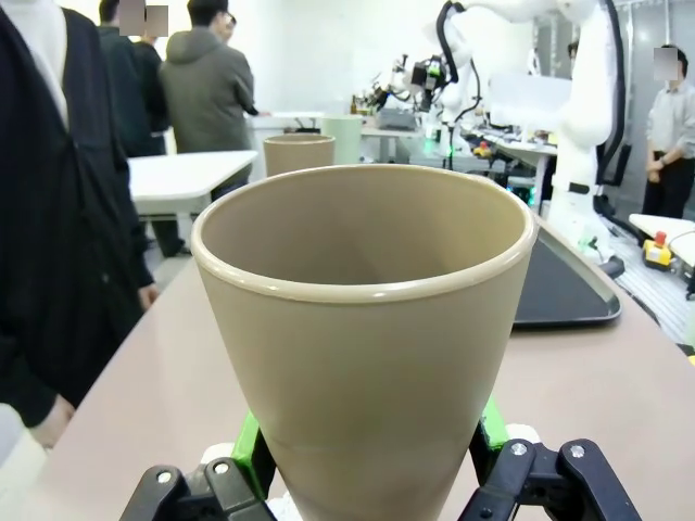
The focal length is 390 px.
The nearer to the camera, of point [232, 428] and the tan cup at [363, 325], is the tan cup at [363, 325].
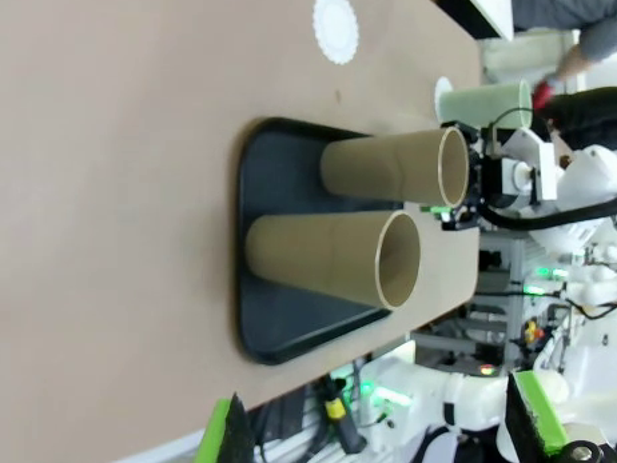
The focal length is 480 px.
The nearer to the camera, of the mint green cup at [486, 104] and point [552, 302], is the mint green cup at [486, 104].
